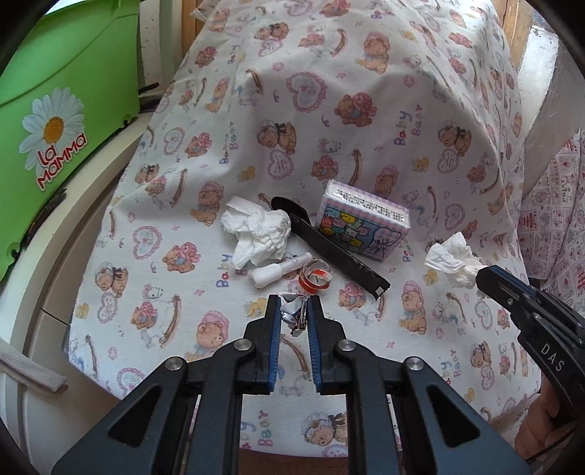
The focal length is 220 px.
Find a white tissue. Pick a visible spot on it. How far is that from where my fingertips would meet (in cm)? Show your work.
Where the fingertips would meet: at (290, 302), depth ≈ 13.1 cm
White tissue: at (263, 231), depth ≈ 17.8 cm
Forward = object depth - fingertip depth = 17.8 - 13.1 = 4.7 cm
Right of the fingertips ≈ -2.2 cm
Down from the fingertips ≈ -4.4 cm
Straight-line distance = √(forward² + right² + down²) = √(4.7² + (-2.2)² + (-4.4)²) = 6.8 cm
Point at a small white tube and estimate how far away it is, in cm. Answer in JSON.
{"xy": [263, 276], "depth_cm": 16.6}
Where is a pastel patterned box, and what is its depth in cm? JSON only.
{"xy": [362, 221], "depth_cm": 16.5}
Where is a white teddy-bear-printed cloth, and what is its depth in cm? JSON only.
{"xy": [397, 99], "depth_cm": 13.9}
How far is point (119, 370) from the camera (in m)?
0.111
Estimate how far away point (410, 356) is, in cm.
14.5
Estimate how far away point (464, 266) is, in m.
0.134
